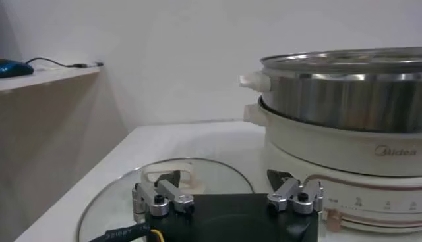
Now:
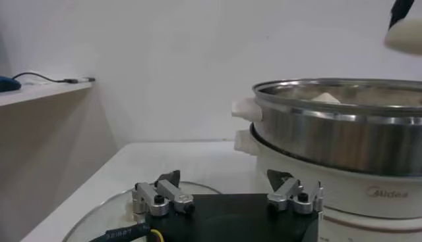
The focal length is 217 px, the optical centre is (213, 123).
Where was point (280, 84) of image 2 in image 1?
[288, 58]
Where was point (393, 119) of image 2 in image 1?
[403, 75]
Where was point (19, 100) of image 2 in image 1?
[33, 83]
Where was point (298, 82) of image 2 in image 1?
[306, 56]
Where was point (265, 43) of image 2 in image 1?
[271, 20]
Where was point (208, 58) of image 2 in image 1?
[213, 37]
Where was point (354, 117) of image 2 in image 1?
[363, 76]
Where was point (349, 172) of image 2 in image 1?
[358, 132]
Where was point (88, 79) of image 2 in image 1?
[97, 64]
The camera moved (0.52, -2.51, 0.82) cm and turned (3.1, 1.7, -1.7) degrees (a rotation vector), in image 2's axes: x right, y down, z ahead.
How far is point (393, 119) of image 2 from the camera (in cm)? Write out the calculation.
Match in image 1: (403, 75)
Lens distortion: small
Without the rotation = (403, 75) rotated by (-3.1, -1.7, 1.7) degrees = (391, 94)
Parallax in y = 94 - 119 = -25 px
Pixels from centre = 94 - 123 = -29 px
Depth = (focal length × move down - pixels from centre × move ahead) / parallax = (217 × (-2.51) - (-29) × 0.82) / (-25) = (-544.67 - (-23.78)) / (-25) = -520.89 / (-25) = 20.8 cm
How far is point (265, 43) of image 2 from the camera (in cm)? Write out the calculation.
Match in image 1: (271, 20)
Lens distortion: small
Without the rotation = (271, 20) rotated by (-3.1, -1.7, 1.7) degrees = (266, 36)
Parallax in y = 36 - 43 = -7 px, too small to triangulate
Estimated depth ≈ 63.6 cm
